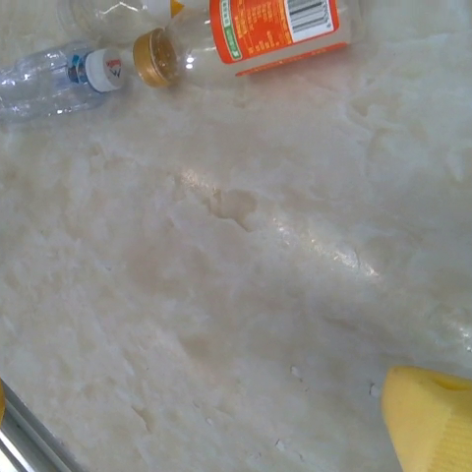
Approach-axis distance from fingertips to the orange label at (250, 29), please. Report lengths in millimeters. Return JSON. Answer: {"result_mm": 201}
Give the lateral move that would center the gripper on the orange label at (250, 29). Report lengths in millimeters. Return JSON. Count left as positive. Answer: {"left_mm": -37}
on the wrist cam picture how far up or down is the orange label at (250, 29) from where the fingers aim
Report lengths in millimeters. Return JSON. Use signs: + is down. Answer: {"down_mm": -87}
